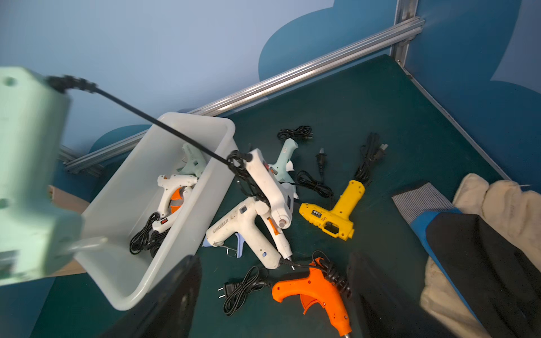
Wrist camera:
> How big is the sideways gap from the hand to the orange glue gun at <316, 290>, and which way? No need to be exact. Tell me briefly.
Something like 8 cm to the right.
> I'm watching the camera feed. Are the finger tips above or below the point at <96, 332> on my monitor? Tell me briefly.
In the picture, the finger tips are above the point at <96, 332>.
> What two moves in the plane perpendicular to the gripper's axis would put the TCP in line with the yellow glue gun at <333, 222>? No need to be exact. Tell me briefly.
Go 12 cm to the right and 17 cm down.
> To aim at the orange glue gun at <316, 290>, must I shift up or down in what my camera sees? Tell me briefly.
Move down in the image.
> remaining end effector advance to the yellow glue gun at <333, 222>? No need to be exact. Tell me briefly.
Approximately 21 cm.
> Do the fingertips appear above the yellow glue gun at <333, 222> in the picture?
No.
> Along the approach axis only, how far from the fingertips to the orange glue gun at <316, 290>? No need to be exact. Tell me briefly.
Estimated 14 cm.
